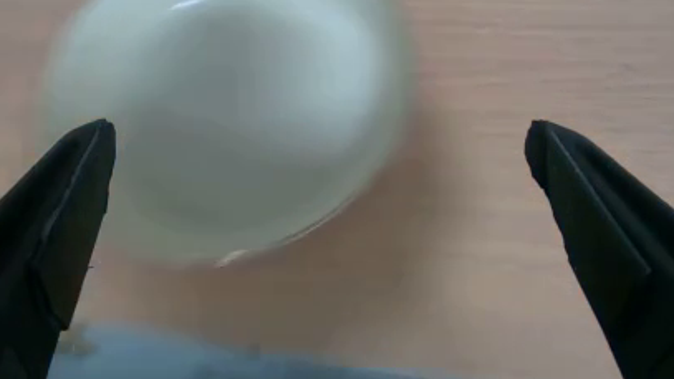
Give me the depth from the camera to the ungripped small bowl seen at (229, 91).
Roughly 9.1 in.

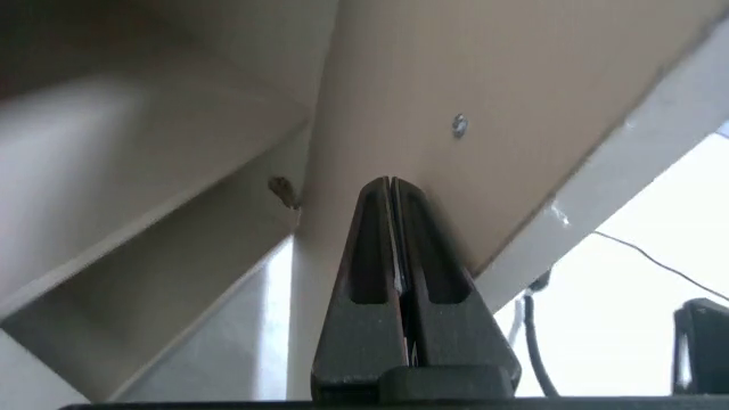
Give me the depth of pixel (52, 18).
Roughly 19.6 in.

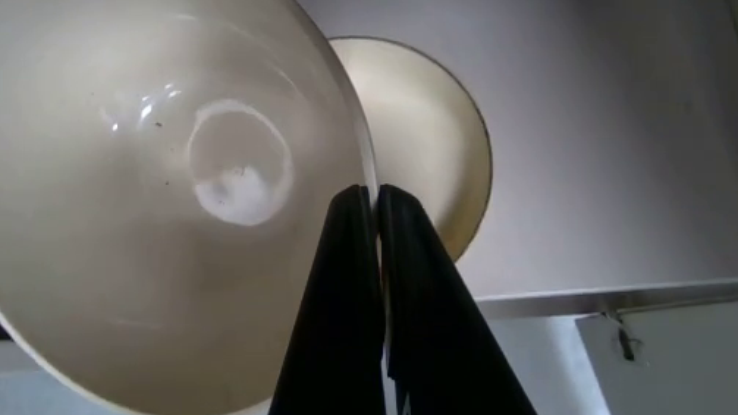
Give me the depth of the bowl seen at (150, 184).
Roughly 7.6 in.

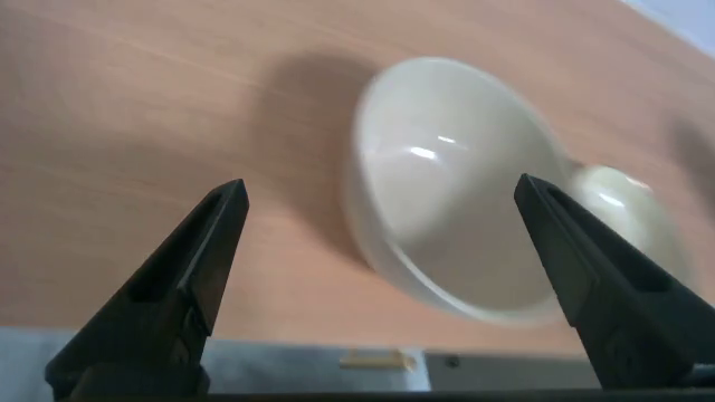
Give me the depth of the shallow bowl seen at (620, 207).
Roughly 13.0 in.

